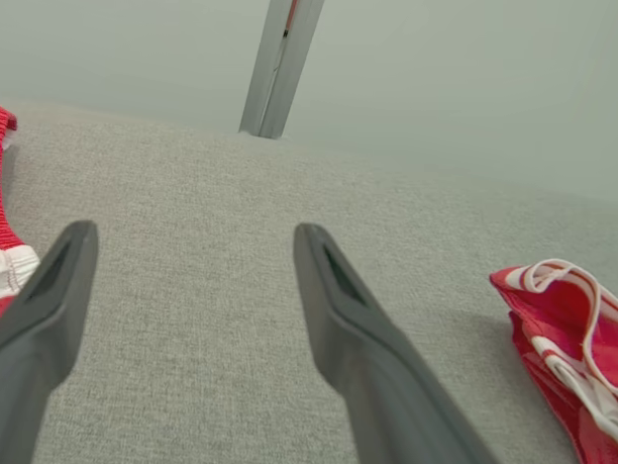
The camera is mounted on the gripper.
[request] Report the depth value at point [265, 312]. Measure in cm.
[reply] 26 centimetres
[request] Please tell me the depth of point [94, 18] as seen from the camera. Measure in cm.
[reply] 64 centimetres
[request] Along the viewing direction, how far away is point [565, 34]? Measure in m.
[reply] 0.84 metres
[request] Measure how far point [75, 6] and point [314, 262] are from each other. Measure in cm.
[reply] 70 centimetres
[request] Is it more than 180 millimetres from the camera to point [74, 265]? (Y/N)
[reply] N
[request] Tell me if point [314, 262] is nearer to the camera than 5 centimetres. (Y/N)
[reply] N
